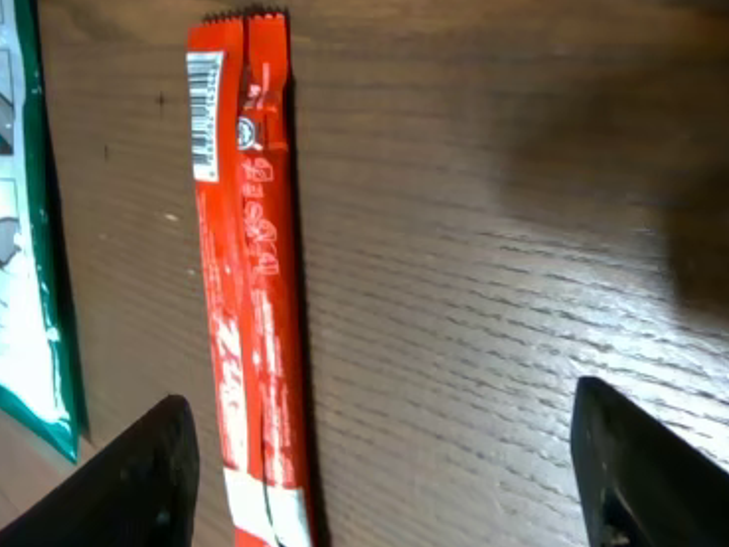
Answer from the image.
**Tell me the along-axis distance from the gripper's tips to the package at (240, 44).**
approx. 3.4 inches

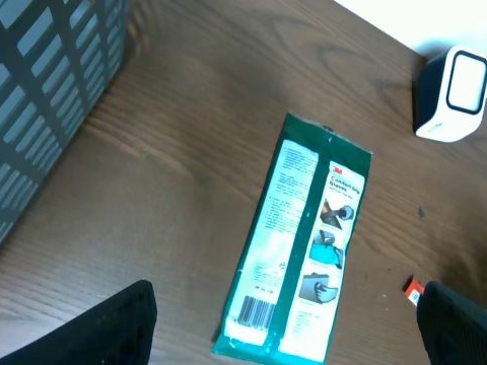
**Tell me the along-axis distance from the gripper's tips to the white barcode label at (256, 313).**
approx. 7.6 inches

